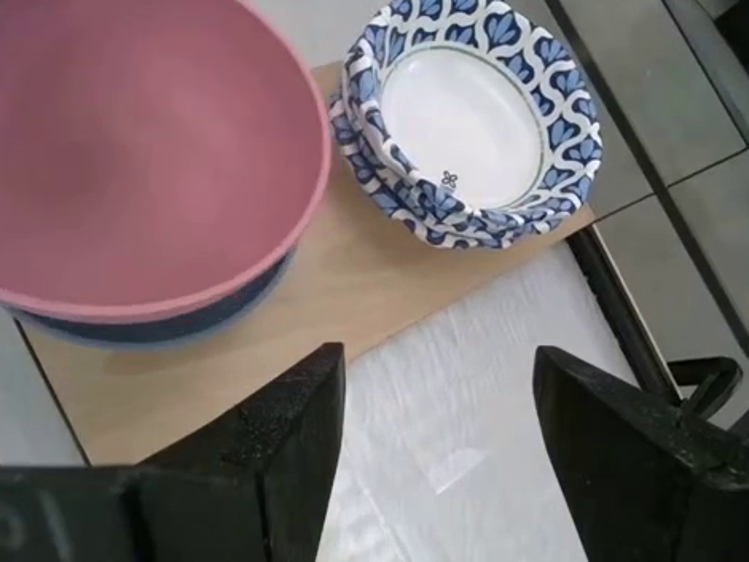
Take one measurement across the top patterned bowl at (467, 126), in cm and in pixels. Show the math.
True span: about 17.4 cm
Edges: (353, 44), (583, 203)
Span in pixels = sqrt((583 - 353)^2 + (203 - 44)^2) = 280 px
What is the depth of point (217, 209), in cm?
22.6
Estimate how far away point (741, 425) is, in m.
1.66
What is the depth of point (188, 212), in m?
0.23
